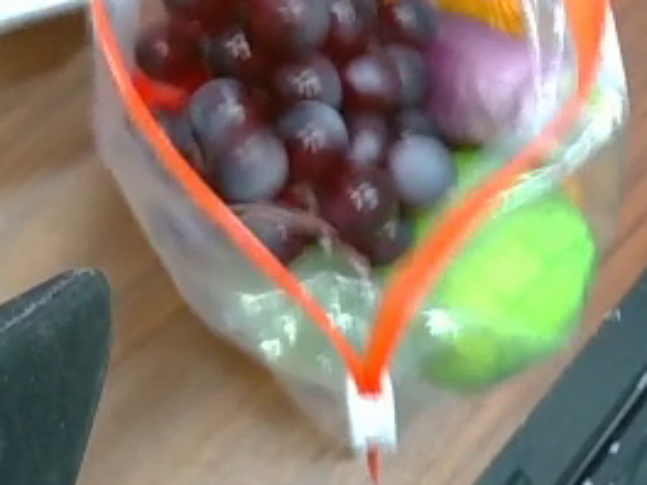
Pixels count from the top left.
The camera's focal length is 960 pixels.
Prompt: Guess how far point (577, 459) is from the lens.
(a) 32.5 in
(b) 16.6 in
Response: b

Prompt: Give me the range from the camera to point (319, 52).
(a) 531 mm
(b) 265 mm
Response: b

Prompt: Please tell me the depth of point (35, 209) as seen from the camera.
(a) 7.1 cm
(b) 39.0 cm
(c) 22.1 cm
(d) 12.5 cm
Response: b

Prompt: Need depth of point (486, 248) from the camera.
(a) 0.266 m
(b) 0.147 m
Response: a

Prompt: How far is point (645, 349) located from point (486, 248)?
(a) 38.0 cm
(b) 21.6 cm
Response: b

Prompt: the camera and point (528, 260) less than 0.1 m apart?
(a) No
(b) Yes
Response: a

